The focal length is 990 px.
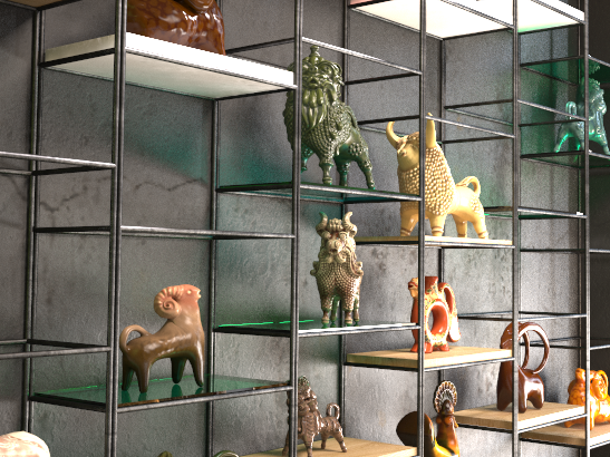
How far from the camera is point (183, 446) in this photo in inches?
91.2

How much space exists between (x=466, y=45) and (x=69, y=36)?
159cm

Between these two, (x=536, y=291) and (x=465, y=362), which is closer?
(x=465, y=362)

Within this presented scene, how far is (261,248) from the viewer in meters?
2.52

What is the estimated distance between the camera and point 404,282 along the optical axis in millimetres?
2988

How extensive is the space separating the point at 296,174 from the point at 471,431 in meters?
1.43

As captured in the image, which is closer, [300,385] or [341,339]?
[300,385]

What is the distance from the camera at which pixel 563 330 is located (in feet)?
12.4

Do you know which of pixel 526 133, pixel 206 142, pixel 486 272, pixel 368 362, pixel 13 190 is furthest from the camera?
pixel 526 133

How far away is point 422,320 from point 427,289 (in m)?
0.27

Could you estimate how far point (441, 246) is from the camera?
123 inches

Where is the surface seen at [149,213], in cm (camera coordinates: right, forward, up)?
(-35, 225, 3)

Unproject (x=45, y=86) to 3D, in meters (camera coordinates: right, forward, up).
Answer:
(-0.53, 2.05, 0.29)

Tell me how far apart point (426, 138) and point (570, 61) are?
1.03m

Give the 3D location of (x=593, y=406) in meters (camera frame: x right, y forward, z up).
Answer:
(1.04, 3.52, -0.64)

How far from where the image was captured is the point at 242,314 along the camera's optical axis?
8.09 ft

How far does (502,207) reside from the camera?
9.89ft

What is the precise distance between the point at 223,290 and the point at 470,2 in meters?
1.11

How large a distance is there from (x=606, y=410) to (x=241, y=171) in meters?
1.86

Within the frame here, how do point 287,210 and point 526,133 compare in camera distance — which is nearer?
point 287,210

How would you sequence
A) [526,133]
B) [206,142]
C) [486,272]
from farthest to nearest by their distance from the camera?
[526,133]
[486,272]
[206,142]

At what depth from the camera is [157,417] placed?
2.26m

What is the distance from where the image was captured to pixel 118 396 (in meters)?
1.96
